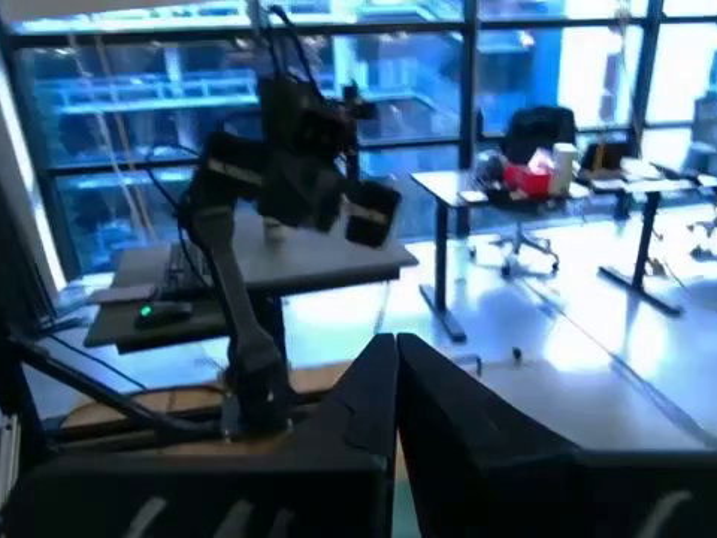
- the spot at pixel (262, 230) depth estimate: 1.50 m
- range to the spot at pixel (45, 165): 3.41 m
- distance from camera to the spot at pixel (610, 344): 2.71 m
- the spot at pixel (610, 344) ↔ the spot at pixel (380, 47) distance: 2.49 m
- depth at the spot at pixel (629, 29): 3.83 m
